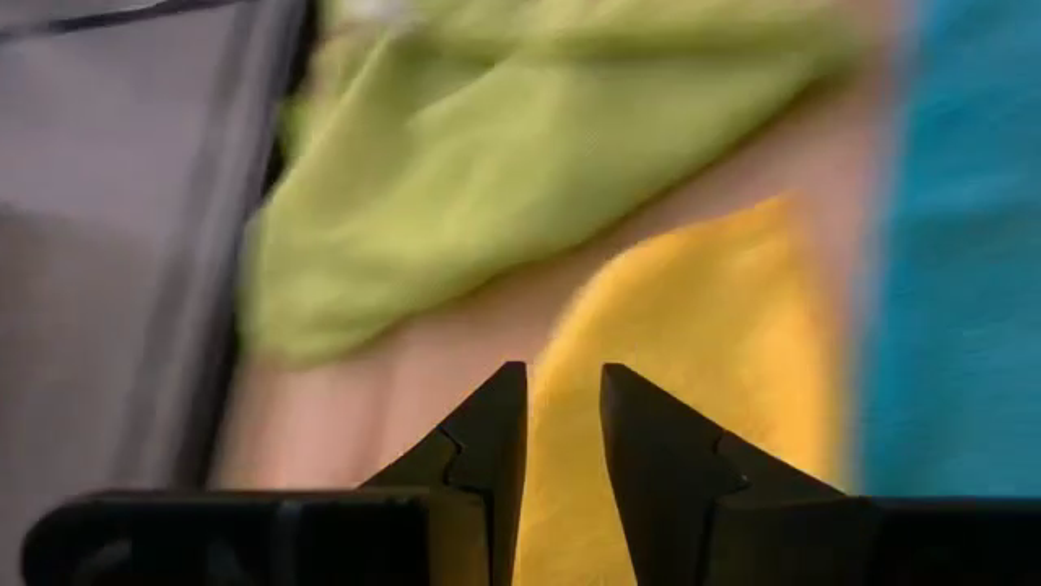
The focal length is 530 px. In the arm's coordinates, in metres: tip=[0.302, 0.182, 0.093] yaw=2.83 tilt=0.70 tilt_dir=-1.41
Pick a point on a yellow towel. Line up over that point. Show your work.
Yellow towel: pixel (700, 311)
Spot straight below the gripper: (647, 411)
Offset right in the image ≈ 0.023 m
Offset up in the image ≈ 0.033 m
Image right, in the arm's axes = (cos(yaw), sin(yaw)) = (cos(2.83), sin(2.83)) = (-0.952, 0.307)
Image up, in the arm's axes = (-sin(yaw), cos(yaw)) = (-0.307, -0.952)
Move = offset right · image right + offset up · image up = 0.023 · (-0.952, 0.307) + 0.033 · (-0.307, -0.952) = (-0.032, -0.024) m
New position = tip + move = (0.302, 0.182) + (-0.032, -0.024) = (0.270, 0.158) m
Length of the move = √((-0.032)² + (-0.024)²) = 0.040 m
Lined up before the move (within 0.02 m)? 0.040 ≥ 0.02, so no
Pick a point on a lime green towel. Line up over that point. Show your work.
Lime green towel: pixel (522, 114)
Spot straight below the gripper: (647, 411)
Offset right in the image ≈ -0.041 m
Offset up in the image ≈ 0.122 m
Image right, in the arm's axes = (cos(yaw), sin(yaw)) = (cos(2.83), sin(2.83)) = (-0.952, 0.307)
Image up, in the arm's axes = (-sin(yaw), cos(yaw)) = (-0.307, -0.952)
Move = offset right · image right + offset up · image up = -0.041 · (-0.952, 0.307) + 0.122 · (-0.307, -0.952) = (0.002, -0.129) m
New position = tip + move = (0.302, 0.182) + (0.002, -0.129) = (0.304, 0.053) m
Length of the move = √(0.002² + (-0.129)²) = 0.129 m
Lined up before the move (within 0.02 m)? 0.129 ≥ 0.02, so no
